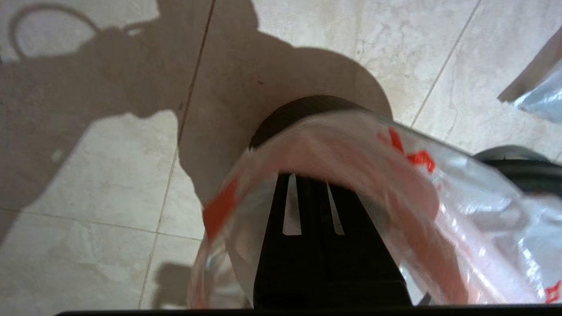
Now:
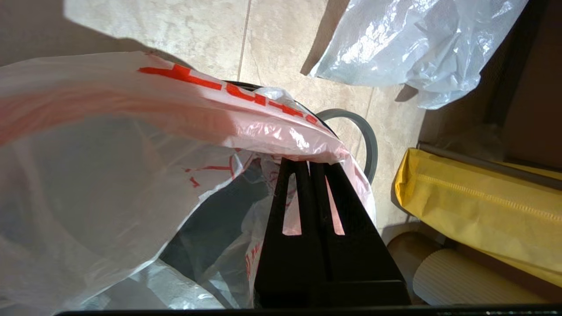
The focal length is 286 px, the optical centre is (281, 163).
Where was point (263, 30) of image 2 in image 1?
[476, 45]
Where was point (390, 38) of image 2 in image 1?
out of view
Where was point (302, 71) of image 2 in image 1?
[500, 97]
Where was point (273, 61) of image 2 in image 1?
[472, 80]
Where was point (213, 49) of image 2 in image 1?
[416, 59]
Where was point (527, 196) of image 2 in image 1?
out of view
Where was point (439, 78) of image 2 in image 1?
out of view
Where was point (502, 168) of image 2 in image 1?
out of view
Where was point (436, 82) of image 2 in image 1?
out of view
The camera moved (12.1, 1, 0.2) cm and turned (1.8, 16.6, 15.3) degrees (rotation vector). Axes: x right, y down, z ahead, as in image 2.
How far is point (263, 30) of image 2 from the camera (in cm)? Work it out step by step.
In image 1: (476, 45)
Lens distortion: small
Corrected for the turn = (476, 45) rotated by (-1.8, -16.6, -15.3) degrees = (341, 38)
Parallax in x = 341 - 263 = 78 px
Pixels from centre = 341 - 281 = 60 px
Depth = (focal length · move right - pixels from centre · move ahead) / parallax = (286 · 12.1 - 60 · 0.2) / 78 = (3460.6 - 12) / 78 = 3448.6 / 78 = 44.2 cm
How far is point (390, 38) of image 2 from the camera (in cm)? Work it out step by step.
In image 1: out of view, so can't triangulate
Depth ≈ 46.2 cm
